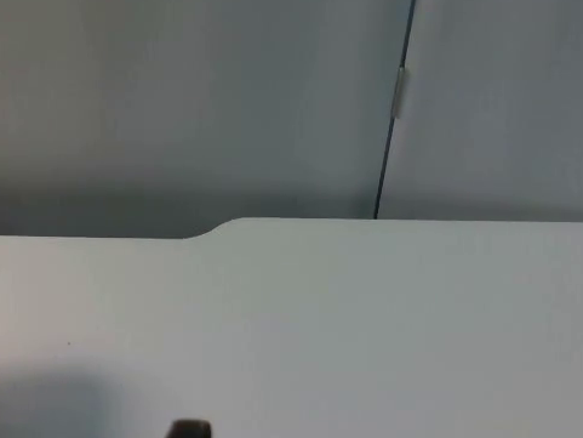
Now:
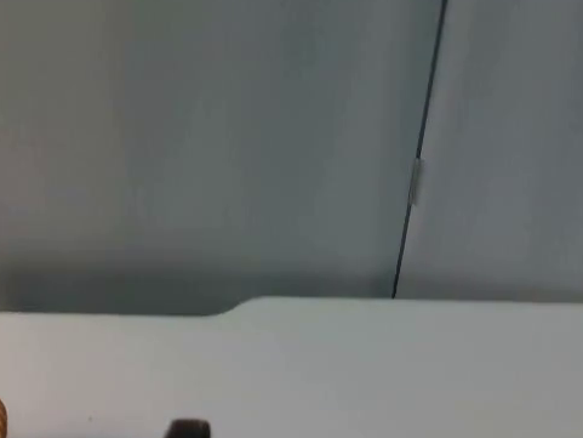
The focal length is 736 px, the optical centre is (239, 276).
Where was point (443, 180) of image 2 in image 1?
[427, 92]
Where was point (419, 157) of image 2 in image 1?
[404, 66]
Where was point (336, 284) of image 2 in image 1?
[317, 203]
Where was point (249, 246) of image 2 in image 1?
[227, 165]
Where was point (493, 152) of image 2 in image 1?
[480, 61]
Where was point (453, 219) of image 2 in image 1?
[438, 133]
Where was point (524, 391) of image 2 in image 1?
[504, 307]
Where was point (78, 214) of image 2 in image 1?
[48, 132]
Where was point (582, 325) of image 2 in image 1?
[564, 241]
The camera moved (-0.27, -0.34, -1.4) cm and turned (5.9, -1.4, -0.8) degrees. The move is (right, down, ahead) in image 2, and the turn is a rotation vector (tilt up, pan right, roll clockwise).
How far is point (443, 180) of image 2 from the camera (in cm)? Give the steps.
Match in image 1: (427, 92)
Lens distortion: small
With the camera's turn undone = (427, 92) rotated by (-5.9, 1.4, 0.8) degrees = (444, 173)
Shift in y = 173 - 180 = -7 px, too small to triangulate
Depth by eye ≈ 62.6 cm
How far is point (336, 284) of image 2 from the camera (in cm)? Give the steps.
Match in image 1: (317, 203)
Lens distortion: small
With the camera's turn undone = (317, 203) rotated by (-5.9, 1.4, 0.8) degrees = (335, 280)
Shift in y = 280 - 284 = -4 px, too small to triangulate
Depth by eye ≈ 71.2 cm
